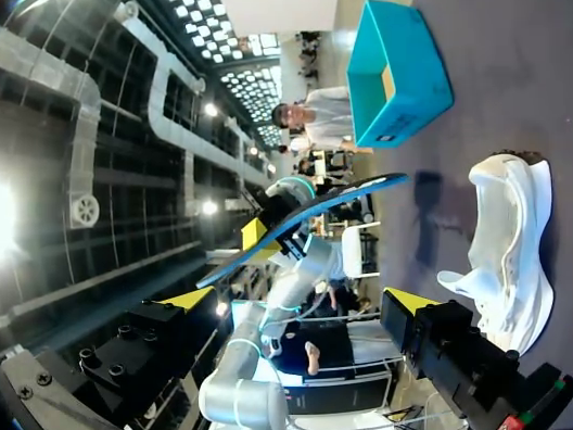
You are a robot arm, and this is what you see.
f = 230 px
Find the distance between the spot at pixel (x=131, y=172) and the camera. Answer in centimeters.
The camera is 402.5 centimeters from the spot at pixel (x=131, y=172).
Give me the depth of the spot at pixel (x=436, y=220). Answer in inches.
Approximately 18.1 inches.
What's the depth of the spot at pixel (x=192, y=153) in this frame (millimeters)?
5885 millimeters from the camera.
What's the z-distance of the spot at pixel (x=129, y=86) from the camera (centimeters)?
338.9 centimeters or so.
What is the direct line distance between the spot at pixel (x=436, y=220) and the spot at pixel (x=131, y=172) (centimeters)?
About 520.4 centimeters, straight-line.
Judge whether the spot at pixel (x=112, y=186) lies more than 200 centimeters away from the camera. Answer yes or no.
yes
